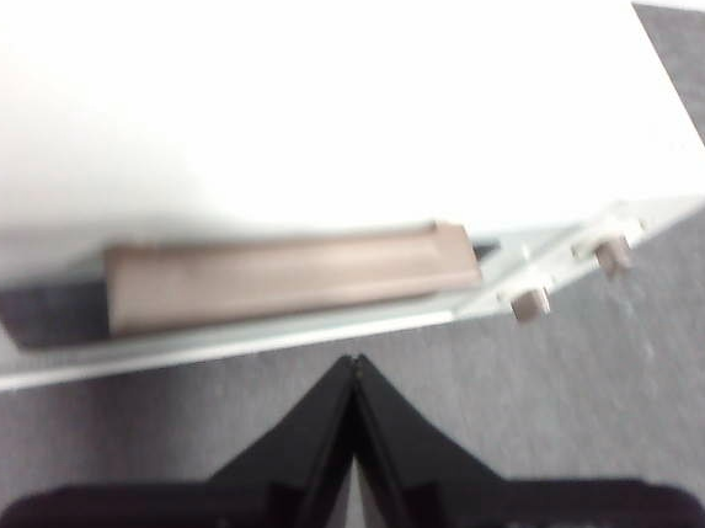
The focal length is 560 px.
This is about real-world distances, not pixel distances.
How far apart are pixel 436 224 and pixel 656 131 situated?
0.438 feet

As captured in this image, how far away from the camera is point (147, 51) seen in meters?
0.202

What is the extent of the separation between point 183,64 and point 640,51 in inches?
9.26

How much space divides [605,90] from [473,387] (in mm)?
230

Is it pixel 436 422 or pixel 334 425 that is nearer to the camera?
pixel 334 425

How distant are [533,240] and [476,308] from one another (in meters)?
0.117

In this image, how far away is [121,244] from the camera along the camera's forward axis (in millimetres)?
184

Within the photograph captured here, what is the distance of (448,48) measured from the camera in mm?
252

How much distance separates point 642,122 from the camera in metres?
0.273

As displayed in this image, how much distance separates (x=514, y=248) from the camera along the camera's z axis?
0.918 ft

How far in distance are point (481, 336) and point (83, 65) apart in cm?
33.7

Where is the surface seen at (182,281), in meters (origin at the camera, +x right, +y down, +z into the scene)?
(-0.057, 0.006, 0.187)

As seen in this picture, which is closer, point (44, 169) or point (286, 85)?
point (44, 169)

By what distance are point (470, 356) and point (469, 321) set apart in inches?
1.10

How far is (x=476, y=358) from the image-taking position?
0.429 metres

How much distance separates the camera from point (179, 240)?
18.7cm

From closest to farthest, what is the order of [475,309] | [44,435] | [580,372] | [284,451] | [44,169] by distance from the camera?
1. [284,451]
2. [44,169]
3. [44,435]
4. [475,309]
5. [580,372]

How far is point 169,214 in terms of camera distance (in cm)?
17.9

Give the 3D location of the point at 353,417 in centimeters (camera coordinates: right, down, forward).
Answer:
(0.0, 3.1, 11.2)

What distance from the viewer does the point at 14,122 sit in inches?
6.89

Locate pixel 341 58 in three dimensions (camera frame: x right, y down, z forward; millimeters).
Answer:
(-5, -85, 232)

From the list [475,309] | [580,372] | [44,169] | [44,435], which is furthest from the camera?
[580,372]

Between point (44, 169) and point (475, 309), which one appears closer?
point (44, 169)
